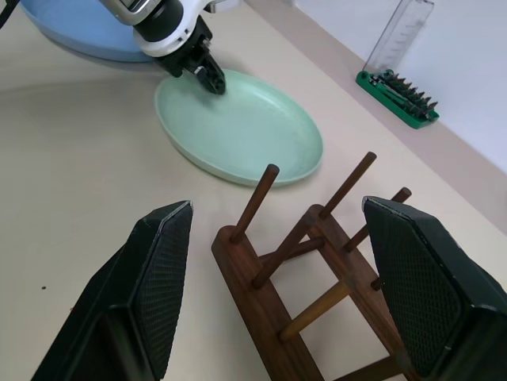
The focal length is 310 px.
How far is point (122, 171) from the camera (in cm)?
26.2
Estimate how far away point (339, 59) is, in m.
0.649
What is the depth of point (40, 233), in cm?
20.8
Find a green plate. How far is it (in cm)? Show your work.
Position in the image: (238, 131)
Opposite edges: (157, 87), (316, 167)
Apparent span = √((316 − 157)² + (167 − 87)²) = 178 px
Real span ≈ 19.4 cm
Distance = focal length × real span / apparent span = 310 × 19.4 / 178 = 33.8 cm
